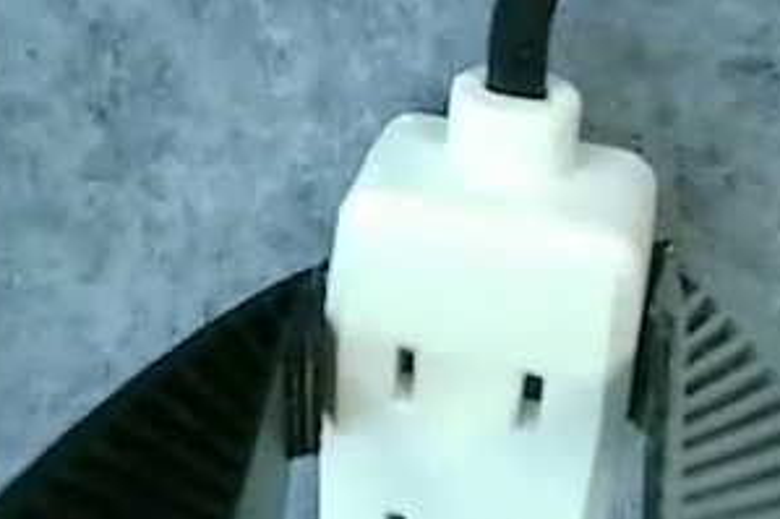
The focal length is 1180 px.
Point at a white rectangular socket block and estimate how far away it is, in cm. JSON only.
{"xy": [494, 236], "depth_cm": 12.0}
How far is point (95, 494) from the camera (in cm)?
9.5
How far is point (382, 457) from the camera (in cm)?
13.2
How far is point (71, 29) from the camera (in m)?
0.12
